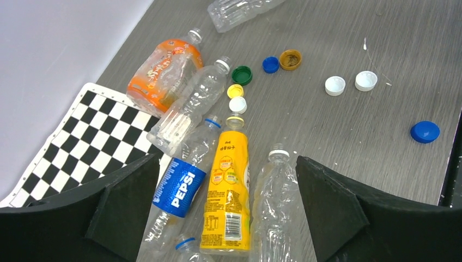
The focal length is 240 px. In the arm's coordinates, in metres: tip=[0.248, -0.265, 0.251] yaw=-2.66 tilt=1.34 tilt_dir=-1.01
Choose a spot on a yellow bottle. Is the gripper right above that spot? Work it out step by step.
Yellow bottle: pixel (225, 240)
Going straight down, the gripper lands at: (270, 205)
Gap right in the picture ≈ -0.054 m
Gap up in the picture ≈ -0.042 m
Picture right, in the arm's axes = (cos(yaw), sin(yaw)) = (cos(-2.66), sin(-2.66)) = (-0.886, -0.463)
Picture up, in the arm's axes = (-sin(yaw), cos(yaw)) = (0.463, -0.886)
Move = gap right * picture right + gap up * picture up = -0.054 * (-0.886, -0.463) + (-0.042) * (0.463, -0.886) = (0.028, 0.062) m
Target = tip + move = (0.248, -0.265) + (0.028, 0.062) = (0.276, -0.203) m
Distance to move = sqrt(0.028^2 + 0.062^2) = 0.068 m
Lined up (within 0.02 m)? 0.068 >= 0.02, so no
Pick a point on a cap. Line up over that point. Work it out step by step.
Cap: pixel (425, 129)
Going straight down, the gripper lands at: (270, 205)
Gap right in the picture ≈ 0.217 m
Gap up in the picture ≈ 0.096 m
Picture right, in the arm's axes = (cos(yaw), sin(yaw)) = (cos(-2.66), sin(-2.66)) = (-0.886, -0.463)
Picture up, in the arm's axes = (-sin(yaw), cos(yaw)) = (0.463, -0.886)
Move = gap right * picture right + gap up * picture up = 0.217 * (-0.886, -0.463) + 0.096 * (0.463, -0.886) = (-0.148, -0.186) m
Target = tip + move = (0.248, -0.265) + (-0.148, -0.186) = (0.100, -0.451) m
Distance to move = sqrt((-0.148)^2 + (-0.186)^2) = 0.238 m
Lined up already (within 0.02 m)? 0.238 >= 0.02, so no
